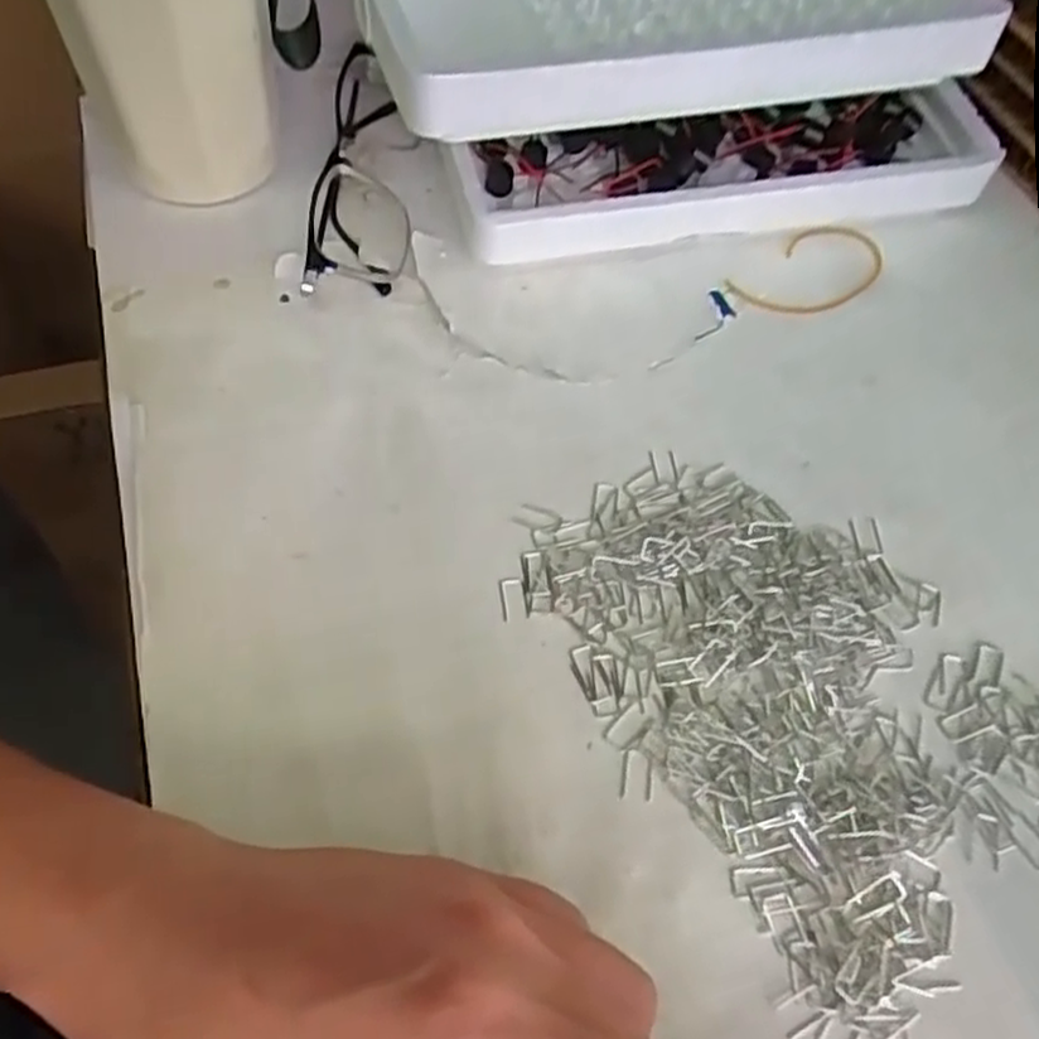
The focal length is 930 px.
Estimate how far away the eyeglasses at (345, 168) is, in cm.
39.2
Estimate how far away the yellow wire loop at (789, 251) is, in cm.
39.8
